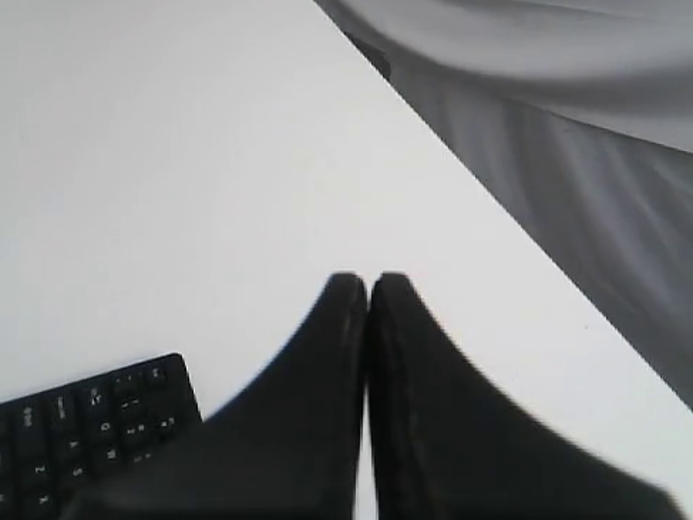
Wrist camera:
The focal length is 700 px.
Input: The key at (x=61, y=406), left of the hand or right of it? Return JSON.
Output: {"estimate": "left"}
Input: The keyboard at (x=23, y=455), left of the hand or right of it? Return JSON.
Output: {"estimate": "left"}
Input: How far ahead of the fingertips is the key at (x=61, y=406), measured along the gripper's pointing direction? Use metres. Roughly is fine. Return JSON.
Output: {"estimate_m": 0.26}
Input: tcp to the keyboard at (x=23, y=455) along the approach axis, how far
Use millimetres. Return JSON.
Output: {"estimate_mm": 227}
